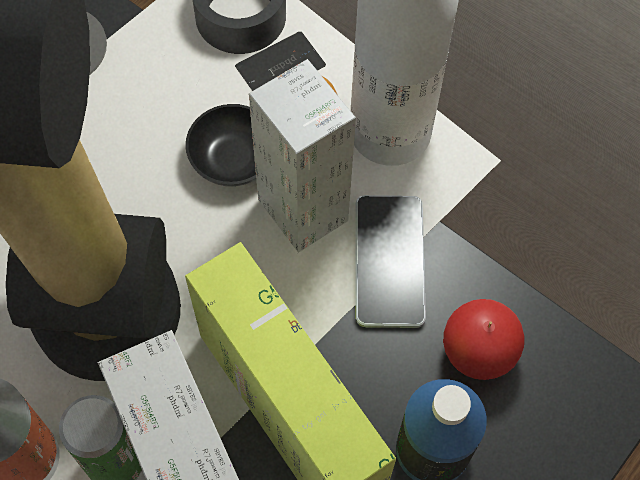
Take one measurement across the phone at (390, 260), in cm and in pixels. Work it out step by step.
Physical size: about 6.8 cm
Edge pixels: (355, 262), (423, 260)
Size in pixels = sqrt((423 - 355)^2 + (262 - 260)^2) = 68 px
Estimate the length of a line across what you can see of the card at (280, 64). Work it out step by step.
Physical size: about 8.4 cm
Edge pixels: (246, 81), (313, 48)
Size in pixels = sqrt((313 - 246)^2 + (81 - 48)^2) = 75 px
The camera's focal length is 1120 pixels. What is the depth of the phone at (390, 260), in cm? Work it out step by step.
Distance from the camera = focal length * physical size / size in pixels = 1120 * 6.8 / 68 = 112.0 cm
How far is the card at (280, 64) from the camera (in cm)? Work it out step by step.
Distance from the camera = focal length * physical size / size in pixels = 1120 * 8.4 / 75 = 125.4 cm
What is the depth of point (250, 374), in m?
0.93
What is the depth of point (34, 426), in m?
0.95
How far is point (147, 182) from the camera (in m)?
1.16
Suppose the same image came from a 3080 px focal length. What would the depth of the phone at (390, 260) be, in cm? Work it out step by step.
Distance from the camera = focal length * physical size / size in pixels = 3080 * 6.8 / 68 = 308.0 cm
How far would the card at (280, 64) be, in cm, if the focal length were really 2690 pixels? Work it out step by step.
Distance from the camera = focal length * physical size / size in pixels = 2690 * 8.4 / 75 = 301.3 cm
